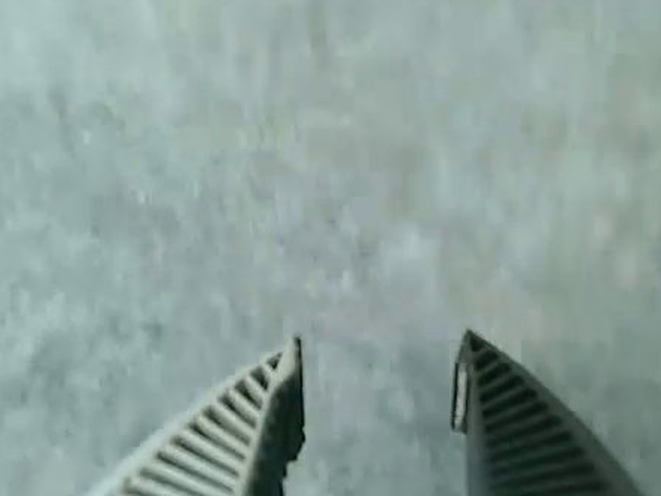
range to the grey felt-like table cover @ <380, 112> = 19.3 centimeters
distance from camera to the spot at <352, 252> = 17.7 centimeters
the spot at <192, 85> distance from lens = 20.5 centimeters
